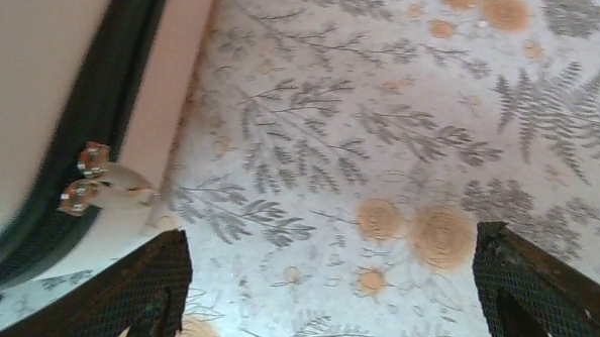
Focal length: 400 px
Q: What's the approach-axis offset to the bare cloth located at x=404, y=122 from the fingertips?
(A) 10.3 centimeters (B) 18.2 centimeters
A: B
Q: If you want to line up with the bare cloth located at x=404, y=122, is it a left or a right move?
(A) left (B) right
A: B
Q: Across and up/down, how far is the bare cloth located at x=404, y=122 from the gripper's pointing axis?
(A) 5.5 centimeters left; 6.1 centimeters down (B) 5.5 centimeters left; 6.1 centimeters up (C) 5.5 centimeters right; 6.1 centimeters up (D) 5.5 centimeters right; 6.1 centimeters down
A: D
